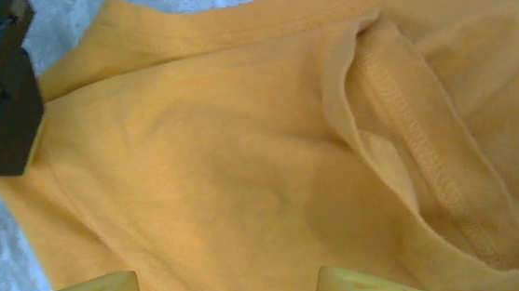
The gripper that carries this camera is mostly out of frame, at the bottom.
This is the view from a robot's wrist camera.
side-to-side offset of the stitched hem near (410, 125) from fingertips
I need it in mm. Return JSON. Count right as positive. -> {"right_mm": 81}
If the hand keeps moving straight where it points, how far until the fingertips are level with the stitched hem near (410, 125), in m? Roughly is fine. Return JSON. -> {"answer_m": 0.08}
